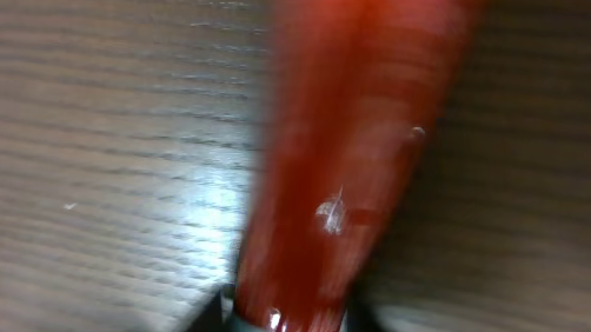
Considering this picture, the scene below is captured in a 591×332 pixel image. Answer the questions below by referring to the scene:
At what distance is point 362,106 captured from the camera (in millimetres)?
77

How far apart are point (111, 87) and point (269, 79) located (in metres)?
0.038

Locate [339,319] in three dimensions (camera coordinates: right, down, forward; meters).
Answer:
(0.009, 0.031, 0.076)

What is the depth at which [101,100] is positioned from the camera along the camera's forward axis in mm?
89

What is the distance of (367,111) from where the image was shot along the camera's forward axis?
0.252 ft

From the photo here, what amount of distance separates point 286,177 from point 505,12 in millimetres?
53

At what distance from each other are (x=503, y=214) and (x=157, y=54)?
0.275 ft

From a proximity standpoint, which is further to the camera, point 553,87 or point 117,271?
point 117,271

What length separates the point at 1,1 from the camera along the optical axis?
0.086m

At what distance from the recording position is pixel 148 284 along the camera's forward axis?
0.335ft

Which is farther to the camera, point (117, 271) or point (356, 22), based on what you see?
point (117, 271)

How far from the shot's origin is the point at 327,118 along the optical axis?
0.078 meters

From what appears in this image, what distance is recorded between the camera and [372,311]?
0.095 meters

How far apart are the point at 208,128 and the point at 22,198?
0.058 m

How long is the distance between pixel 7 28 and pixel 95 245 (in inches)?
2.25

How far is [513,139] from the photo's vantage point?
80 millimetres

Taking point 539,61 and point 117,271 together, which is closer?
point 539,61

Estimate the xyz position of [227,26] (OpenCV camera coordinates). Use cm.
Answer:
(-1.4, -2.9, 8.1)

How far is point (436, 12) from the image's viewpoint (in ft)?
0.236

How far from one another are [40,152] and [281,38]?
0.069 metres

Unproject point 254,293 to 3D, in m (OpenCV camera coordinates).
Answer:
(-0.009, 0.029, 0.084)
